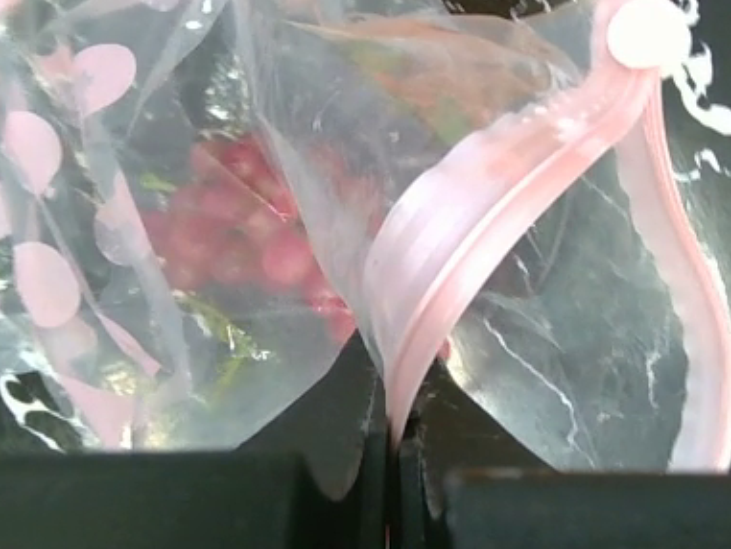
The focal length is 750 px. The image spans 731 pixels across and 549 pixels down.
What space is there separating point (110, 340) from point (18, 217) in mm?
63

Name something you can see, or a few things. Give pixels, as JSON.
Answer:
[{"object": "zipper", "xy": [501, 206]}]

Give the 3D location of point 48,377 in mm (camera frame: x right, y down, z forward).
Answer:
(-133, 43, 324)

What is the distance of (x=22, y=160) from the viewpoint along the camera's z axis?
12.21 inches

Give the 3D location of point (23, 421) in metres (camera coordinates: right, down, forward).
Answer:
(-0.143, 0.062, 0.325)

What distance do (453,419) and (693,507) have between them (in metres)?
0.061

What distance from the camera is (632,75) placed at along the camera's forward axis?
0.152 meters

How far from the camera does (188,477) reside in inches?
1.60

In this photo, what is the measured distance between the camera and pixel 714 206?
13.80 inches

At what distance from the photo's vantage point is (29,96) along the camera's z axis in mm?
309

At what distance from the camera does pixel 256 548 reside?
3.8 cm

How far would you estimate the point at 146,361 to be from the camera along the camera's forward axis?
1.035 feet

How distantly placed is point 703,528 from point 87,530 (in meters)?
0.031

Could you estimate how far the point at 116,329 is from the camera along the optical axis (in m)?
0.318
